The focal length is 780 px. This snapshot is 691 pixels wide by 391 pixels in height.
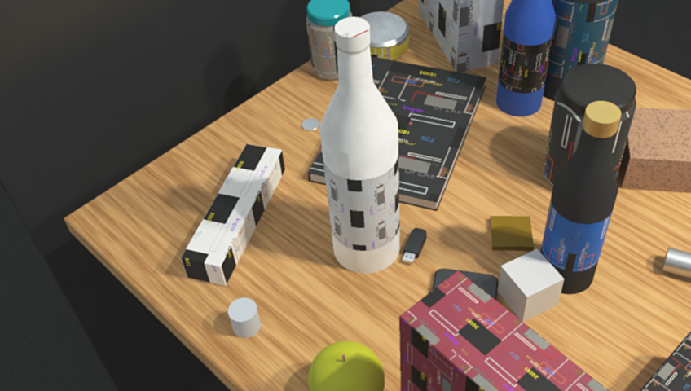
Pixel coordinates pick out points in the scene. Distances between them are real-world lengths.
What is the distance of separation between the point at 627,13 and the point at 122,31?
1.951 metres

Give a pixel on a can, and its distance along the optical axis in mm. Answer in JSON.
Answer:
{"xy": [387, 35], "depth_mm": 1109}

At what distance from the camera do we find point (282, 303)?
0.847m

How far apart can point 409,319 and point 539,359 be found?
9.7 centimetres

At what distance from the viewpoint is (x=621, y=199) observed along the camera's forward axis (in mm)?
919

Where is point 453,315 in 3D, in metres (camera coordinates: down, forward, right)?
(0.090, 0.581, 0.081)

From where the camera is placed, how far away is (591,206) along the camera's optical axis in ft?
2.395

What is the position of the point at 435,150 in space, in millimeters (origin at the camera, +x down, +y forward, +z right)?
(-56, 971, 112)

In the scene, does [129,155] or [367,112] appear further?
[129,155]

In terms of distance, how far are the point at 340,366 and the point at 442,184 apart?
0.301 meters

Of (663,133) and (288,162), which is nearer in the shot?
(663,133)

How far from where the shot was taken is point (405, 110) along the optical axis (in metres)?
1.026

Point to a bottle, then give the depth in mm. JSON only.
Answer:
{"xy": [360, 159], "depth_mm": 737}

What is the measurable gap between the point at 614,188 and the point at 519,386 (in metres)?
0.274

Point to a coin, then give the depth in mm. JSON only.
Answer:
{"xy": [310, 125], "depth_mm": 1039}

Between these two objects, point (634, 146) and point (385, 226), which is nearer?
point (385, 226)

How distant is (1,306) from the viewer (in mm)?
1901

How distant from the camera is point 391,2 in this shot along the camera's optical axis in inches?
105.89

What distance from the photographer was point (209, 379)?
1.728 metres

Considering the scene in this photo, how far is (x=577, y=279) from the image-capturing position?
0.813 m

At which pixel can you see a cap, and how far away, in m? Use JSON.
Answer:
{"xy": [244, 318], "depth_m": 0.800}
